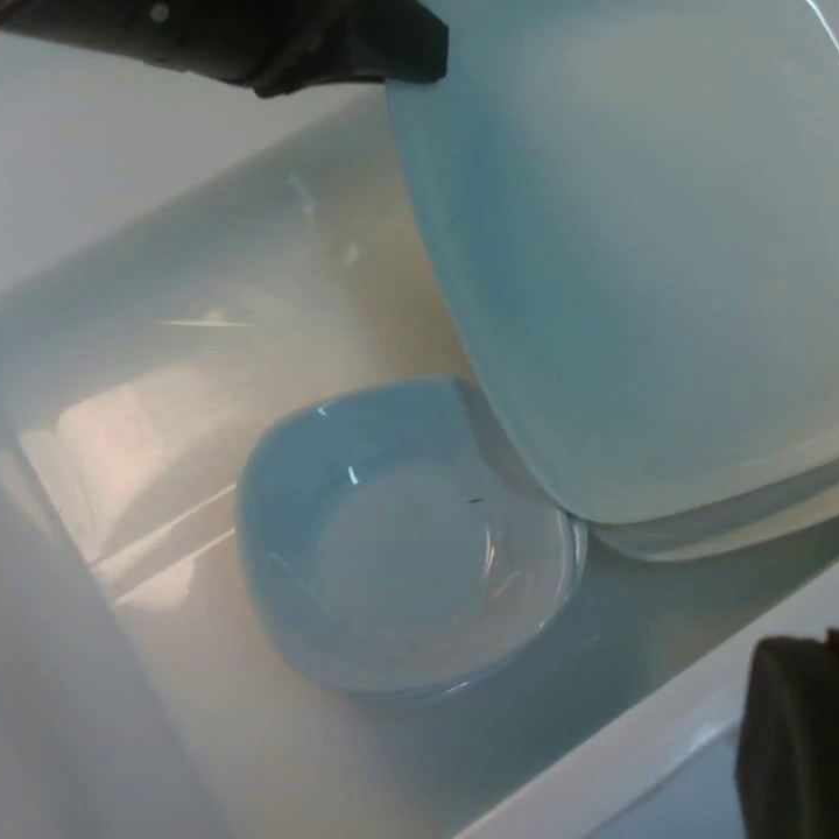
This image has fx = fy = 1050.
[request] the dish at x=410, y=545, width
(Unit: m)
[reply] Roughly 0.123 m.
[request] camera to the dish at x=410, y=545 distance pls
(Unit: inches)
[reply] Roughly 17.5 in.
